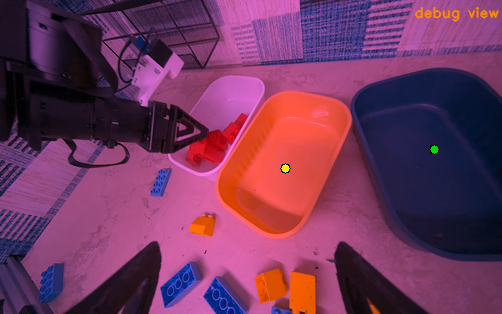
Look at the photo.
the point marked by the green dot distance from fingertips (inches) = 14
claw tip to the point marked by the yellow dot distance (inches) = 10
